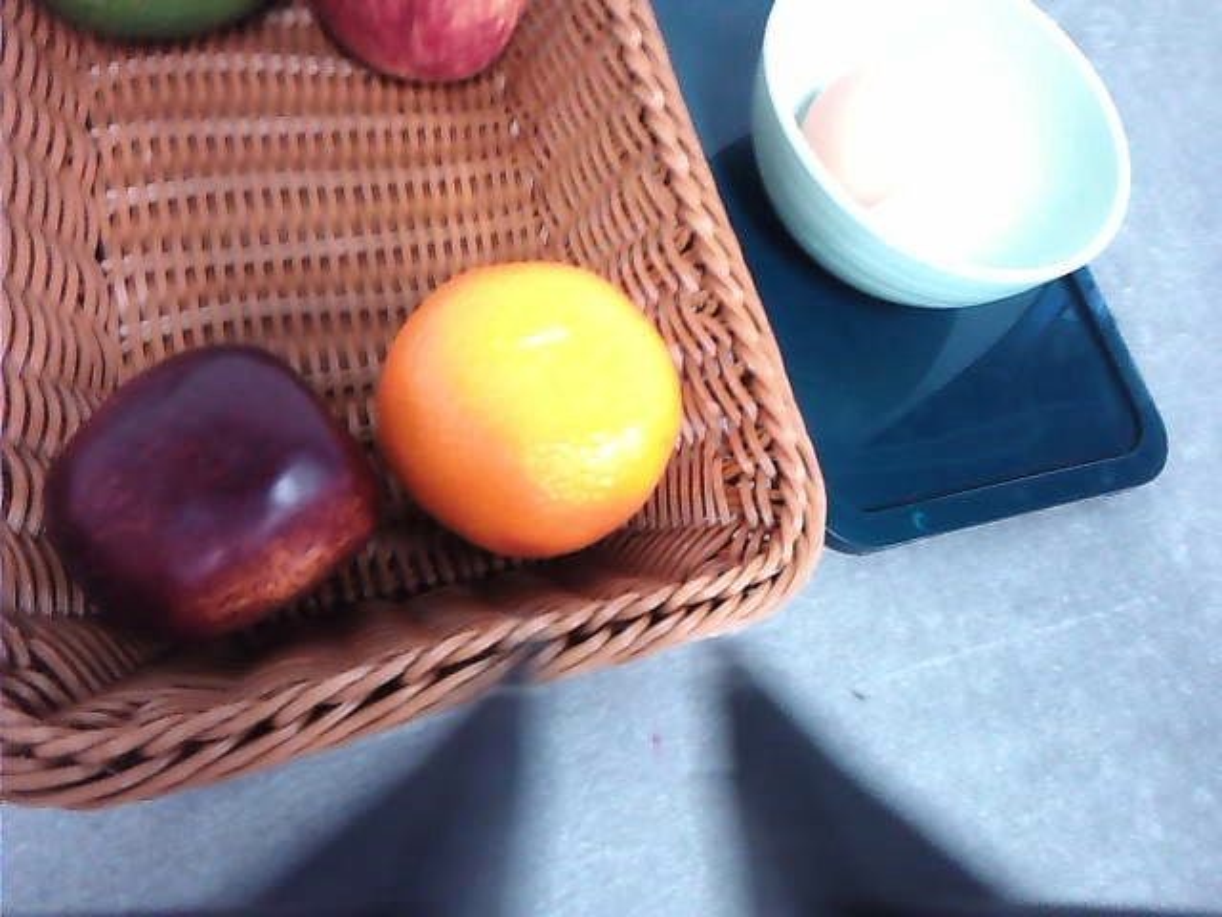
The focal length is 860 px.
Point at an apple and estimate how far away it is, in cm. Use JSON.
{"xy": [210, 495], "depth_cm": 17.6}
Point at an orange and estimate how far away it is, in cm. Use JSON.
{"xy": [527, 390], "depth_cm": 20.3}
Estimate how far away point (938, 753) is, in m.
0.274
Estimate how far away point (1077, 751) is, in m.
0.288
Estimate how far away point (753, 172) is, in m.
0.336
